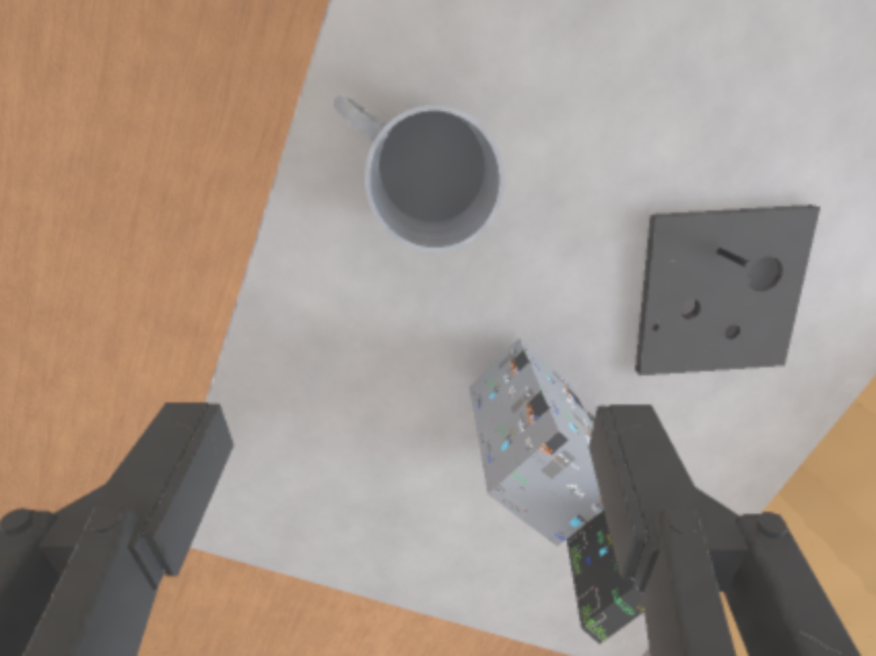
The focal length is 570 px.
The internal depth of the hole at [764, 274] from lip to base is 0.8 cm.
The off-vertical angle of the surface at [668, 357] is 90°.
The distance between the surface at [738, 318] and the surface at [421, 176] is 30.7 cm.
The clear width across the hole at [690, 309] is 1.9 cm.
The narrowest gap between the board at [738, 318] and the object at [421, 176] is 14.2 cm.
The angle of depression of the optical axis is 70°.
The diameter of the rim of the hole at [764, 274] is 3.1 cm.
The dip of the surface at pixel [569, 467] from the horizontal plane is 0°.
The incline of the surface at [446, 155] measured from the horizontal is 0°.
